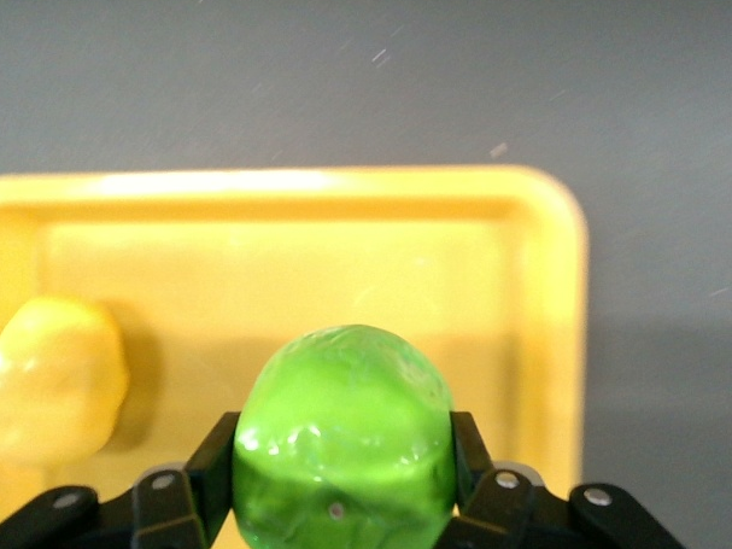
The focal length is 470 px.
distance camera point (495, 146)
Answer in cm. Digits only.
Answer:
24.4
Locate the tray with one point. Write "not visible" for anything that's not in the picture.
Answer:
(341, 253)
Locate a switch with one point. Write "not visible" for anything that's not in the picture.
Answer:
not visible
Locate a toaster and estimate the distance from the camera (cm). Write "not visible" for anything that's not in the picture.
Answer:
not visible
